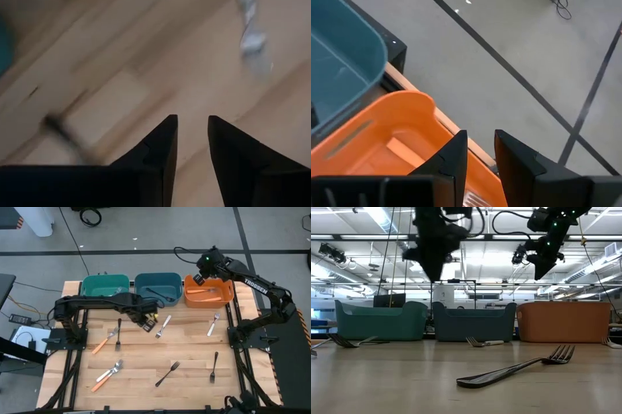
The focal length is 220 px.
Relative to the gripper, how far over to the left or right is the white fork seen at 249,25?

7.0cm to the right.

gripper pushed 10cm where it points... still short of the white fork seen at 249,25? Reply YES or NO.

YES.

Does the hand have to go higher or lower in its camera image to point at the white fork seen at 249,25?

Up.

